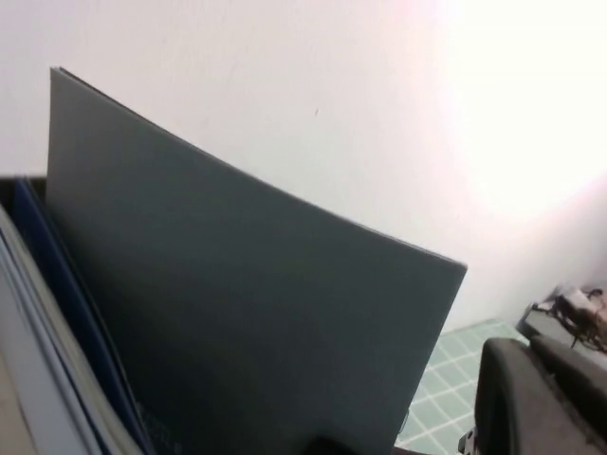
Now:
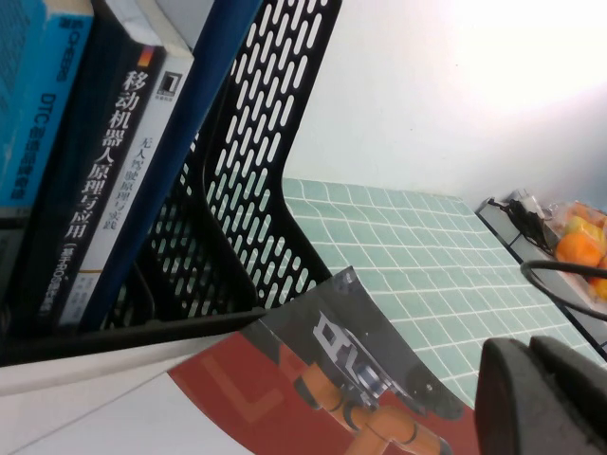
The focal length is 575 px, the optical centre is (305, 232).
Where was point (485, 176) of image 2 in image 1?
[520, 290]
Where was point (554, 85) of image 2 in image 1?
[567, 191]
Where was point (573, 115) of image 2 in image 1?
[595, 207]
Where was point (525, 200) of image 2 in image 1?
[571, 296]
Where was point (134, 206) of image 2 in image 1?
out of view
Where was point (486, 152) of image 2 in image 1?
[514, 270]
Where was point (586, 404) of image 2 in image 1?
on the gripper
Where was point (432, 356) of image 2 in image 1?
out of view
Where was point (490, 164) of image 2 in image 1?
[522, 278]
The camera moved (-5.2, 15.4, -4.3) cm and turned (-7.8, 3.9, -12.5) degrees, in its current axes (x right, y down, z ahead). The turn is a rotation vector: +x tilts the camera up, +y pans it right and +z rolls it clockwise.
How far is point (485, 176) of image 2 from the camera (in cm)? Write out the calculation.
Same point in image 1: (520, 290)
Lens distortion: small
With the camera's turn undone = (520, 290) rotated by (7.8, -3.9, 12.5) degrees = (466, 251)
Parallax in y = 251 - 176 = 75 px
Pixels from centre = 251 - 232 = 19 px
Depth = (focal length * move down - pixels from centre * move ahead) / parallax = (575 * 15.4 - 19 * (-4.3)) / 75 = (8855 - (-81.7)) / 75 = 8936.7 / 75 = 119.2 cm
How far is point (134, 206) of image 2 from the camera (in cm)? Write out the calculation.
Same point in image 1: out of view, so can't triangulate
Depth: about 30.7 cm
